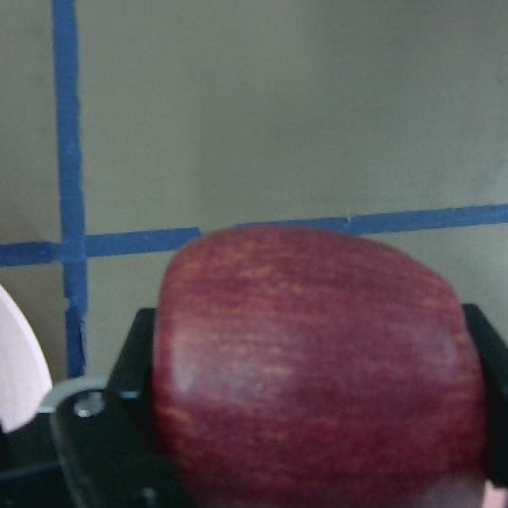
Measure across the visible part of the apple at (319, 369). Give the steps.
Actual size ≈ 6.4 cm
Edge pixels: (152, 369), (480, 369)
Apparent size = 480 − 152 = 328 px
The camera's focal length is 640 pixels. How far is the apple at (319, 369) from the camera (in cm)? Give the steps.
Depth = focal length × actual size / apparent size = 640 × 6.4 / 328 = 12.5 cm
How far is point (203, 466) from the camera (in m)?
0.113
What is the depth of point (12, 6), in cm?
25.6
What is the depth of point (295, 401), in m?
0.113
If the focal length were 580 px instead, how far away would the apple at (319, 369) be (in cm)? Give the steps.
Depth = focal length × actual size / apparent size = 580 × 6.4 / 328 = 11.3 cm
